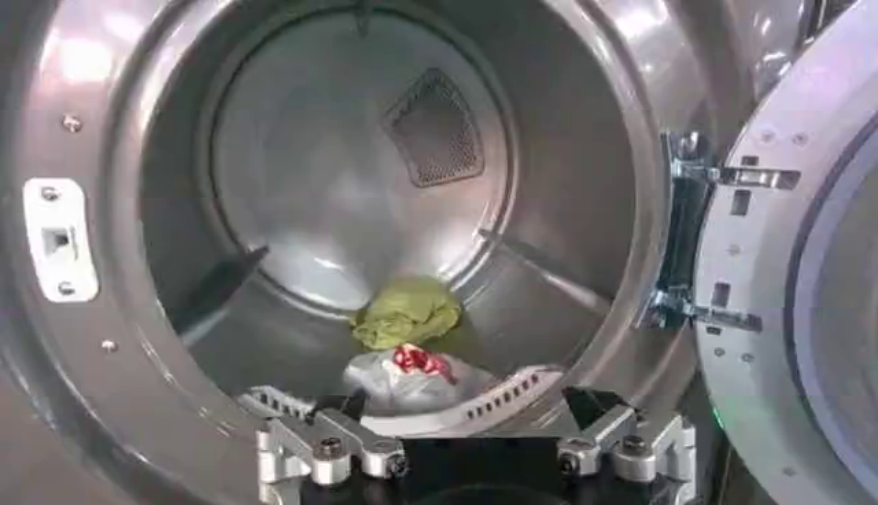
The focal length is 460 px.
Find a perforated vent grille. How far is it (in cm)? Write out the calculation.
Position in the image: (431, 124)
Edge pixels: (413, 86), (456, 178)
Span in pixels = sqrt((456 - 413)^2 + (178 - 86)^2) = 102 px
Real span ≈ 2.7 cm
Distance from the camera = focal length * real span / span in pixels = 460 * 2.7 / 102 = 12.2 cm
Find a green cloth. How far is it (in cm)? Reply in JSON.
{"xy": [413, 313], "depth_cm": 11.1}
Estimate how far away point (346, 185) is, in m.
0.123
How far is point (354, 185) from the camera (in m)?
0.123
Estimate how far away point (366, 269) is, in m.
0.125
